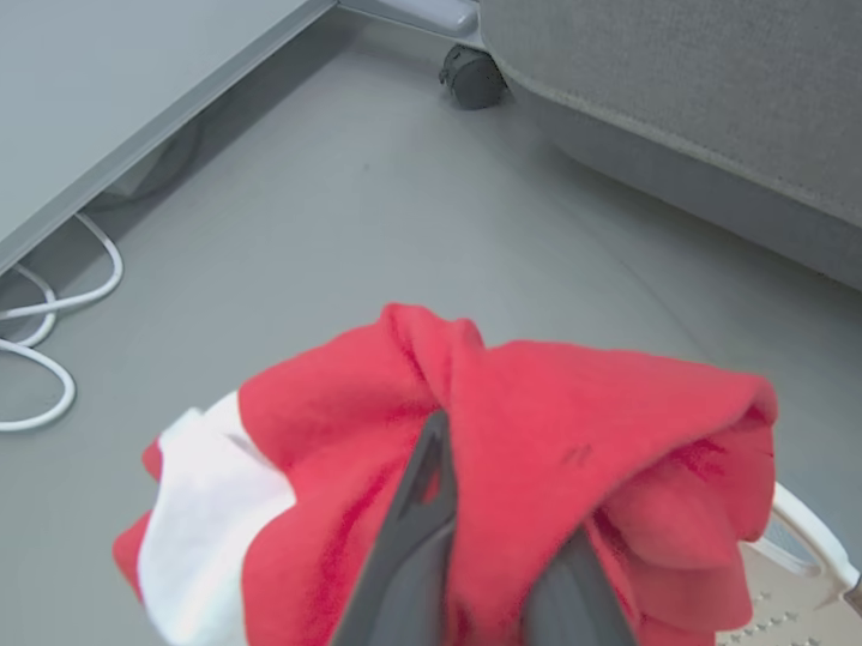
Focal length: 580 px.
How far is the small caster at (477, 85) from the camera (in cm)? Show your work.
Physical size ~ 6.4 cm
Endpoints: (451, 49), (492, 105)
Size in the image = sqrt((492 - 451)**2 + (105 - 49)**2) = 69 px
Distance from the camera = focal length * physical size / size in the image = 580 * 6.4 / 69 = 53.8 cm
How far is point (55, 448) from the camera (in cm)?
43.3
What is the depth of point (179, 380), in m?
0.456
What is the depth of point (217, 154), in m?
0.572
